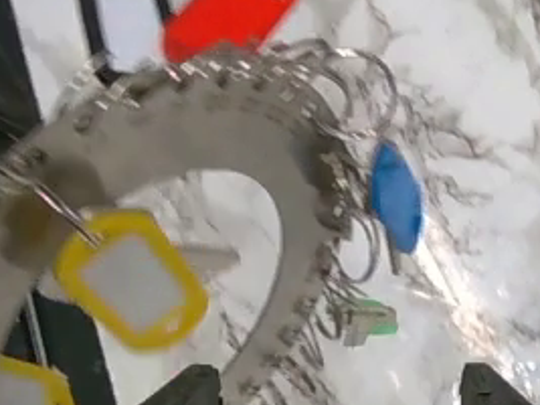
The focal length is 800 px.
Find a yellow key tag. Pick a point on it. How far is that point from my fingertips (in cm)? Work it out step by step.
Where the fingertips would meet: at (336, 383), depth ≈ 14.9 cm
Yellow key tag: at (132, 282), depth ≈ 16.2 cm
Ahead = object depth − fingertip depth = 16.2 − 14.9 = 1.3 cm
Right of the fingertips ≈ -4.2 cm
Down from the fingertips ≈ -1.9 cm
Straight-line distance = √(ahead² + right² + down²) = √(1.3² + (-4.2)² + (-1.9)²) = 4.8 cm
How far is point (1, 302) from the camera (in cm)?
15.5
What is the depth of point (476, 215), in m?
0.413
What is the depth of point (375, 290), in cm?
40.6
